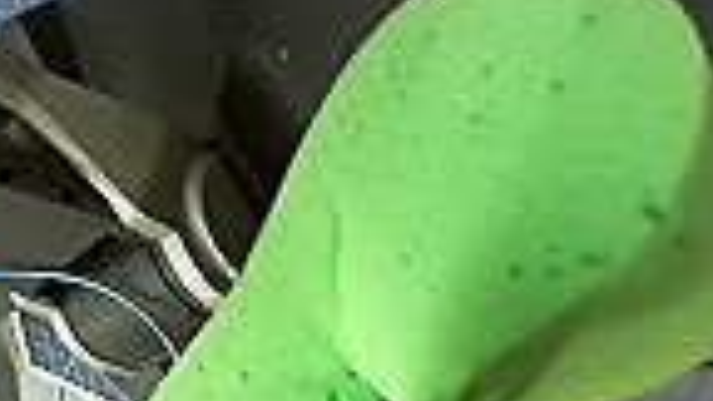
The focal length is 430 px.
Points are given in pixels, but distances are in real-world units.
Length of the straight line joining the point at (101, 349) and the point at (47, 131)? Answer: 6.4 in
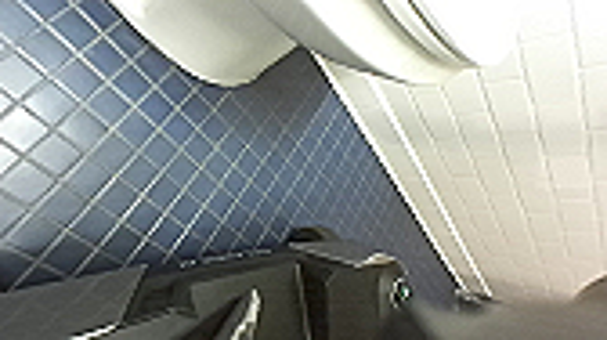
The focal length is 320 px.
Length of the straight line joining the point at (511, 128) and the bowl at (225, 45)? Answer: 25.5 in
